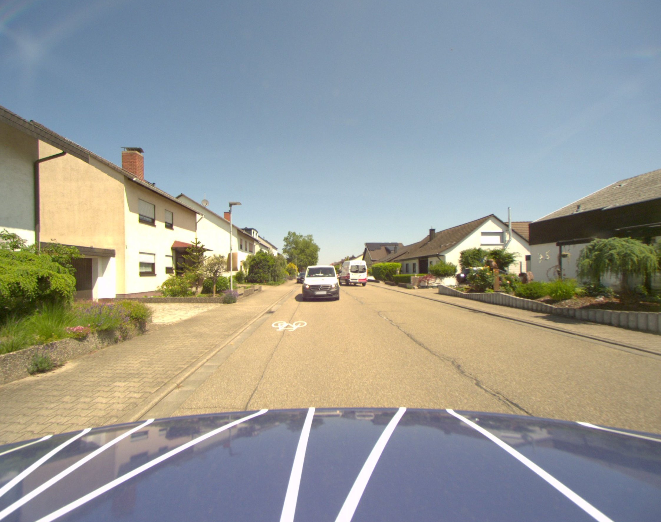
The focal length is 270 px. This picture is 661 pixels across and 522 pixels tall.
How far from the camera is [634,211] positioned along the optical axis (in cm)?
1164

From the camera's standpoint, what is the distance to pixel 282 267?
31567mm

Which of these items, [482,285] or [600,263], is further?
[482,285]

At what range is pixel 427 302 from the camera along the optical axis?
14.1 meters

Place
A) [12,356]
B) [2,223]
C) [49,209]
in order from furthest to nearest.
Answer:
[49,209] > [2,223] > [12,356]

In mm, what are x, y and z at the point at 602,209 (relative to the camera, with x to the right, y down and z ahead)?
(12598, -2364, 13616)

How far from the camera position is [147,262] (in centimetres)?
1402

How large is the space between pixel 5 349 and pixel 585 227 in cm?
2029

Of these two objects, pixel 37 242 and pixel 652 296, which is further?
pixel 652 296

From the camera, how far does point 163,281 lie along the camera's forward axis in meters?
15.3

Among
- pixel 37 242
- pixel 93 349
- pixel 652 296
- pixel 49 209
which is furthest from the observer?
pixel 49 209

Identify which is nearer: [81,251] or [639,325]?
[639,325]

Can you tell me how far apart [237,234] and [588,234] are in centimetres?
2880

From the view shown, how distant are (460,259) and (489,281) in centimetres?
1370

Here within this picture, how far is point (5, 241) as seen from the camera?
24.5ft

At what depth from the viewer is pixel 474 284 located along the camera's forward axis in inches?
669

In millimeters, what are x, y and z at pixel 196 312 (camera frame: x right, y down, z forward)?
(-5415, 2066, 10329)

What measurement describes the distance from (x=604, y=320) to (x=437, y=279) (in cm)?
1514

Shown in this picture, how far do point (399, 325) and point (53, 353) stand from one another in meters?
7.61

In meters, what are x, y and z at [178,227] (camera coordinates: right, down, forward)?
(-10.19, -2.19, 17.31)

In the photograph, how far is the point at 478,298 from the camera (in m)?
13.5

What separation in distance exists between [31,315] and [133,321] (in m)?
2.22

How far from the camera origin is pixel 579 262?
839cm
